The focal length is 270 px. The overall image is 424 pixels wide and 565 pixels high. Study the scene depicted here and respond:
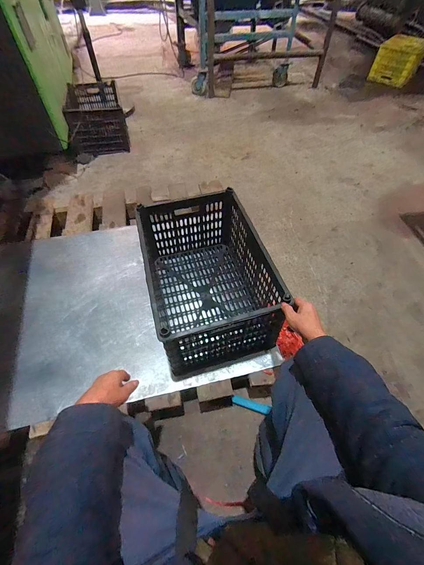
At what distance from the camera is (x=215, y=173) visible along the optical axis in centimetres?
170.5

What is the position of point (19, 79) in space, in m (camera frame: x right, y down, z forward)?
(-1.022, -1.080, 1.427)

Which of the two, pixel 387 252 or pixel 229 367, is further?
pixel 387 252

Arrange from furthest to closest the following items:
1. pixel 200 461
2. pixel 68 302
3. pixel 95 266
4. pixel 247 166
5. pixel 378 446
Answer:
pixel 247 166
pixel 95 266
pixel 68 302
pixel 200 461
pixel 378 446

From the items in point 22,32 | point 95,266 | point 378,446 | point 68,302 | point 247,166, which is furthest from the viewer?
point 247,166

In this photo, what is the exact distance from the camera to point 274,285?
74.7 cm

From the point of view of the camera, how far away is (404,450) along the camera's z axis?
0.334 meters

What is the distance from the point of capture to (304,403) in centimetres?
51.2

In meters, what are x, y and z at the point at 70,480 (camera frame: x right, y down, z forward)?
(-0.174, 0.243, 0.329)

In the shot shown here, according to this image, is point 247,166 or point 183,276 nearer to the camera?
point 183,276

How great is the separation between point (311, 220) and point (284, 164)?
52.1 centimetres

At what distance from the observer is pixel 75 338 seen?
2.900ft

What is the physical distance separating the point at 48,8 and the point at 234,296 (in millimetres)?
2512

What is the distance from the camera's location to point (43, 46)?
1.677 m

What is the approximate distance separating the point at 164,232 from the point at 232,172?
37.99 inches

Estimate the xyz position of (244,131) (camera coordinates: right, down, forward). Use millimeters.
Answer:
(241, -1119, 1985)

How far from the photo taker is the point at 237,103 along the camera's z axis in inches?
93.11

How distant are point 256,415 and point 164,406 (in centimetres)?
30.7

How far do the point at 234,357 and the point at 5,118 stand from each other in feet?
5.705

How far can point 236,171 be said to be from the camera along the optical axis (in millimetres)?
1738

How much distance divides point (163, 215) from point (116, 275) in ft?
1.005

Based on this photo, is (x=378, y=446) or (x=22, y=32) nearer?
(x=378, y=446)

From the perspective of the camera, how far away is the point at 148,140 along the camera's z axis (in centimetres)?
194.1
